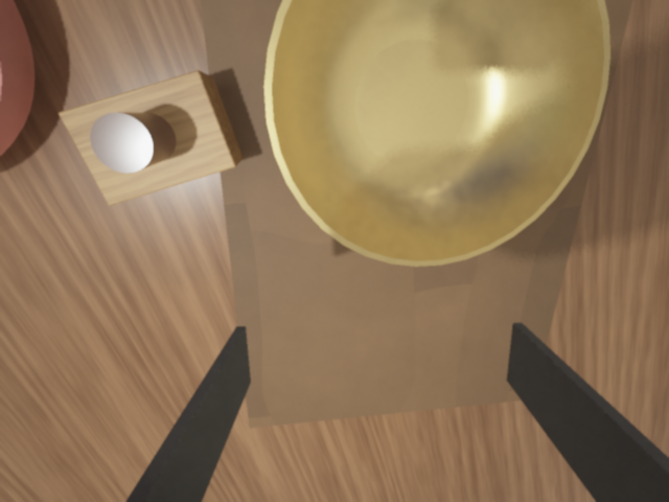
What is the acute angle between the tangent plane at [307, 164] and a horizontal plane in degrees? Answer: 56
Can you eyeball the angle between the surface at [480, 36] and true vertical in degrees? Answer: 55
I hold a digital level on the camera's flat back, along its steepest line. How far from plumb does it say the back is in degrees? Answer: 68
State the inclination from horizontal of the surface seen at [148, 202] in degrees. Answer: 0
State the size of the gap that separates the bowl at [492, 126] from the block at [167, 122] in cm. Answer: 2.4
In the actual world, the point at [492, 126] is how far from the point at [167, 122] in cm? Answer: 17.0
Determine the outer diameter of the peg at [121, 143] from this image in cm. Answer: 2.1
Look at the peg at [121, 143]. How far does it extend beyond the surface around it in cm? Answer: 3.1
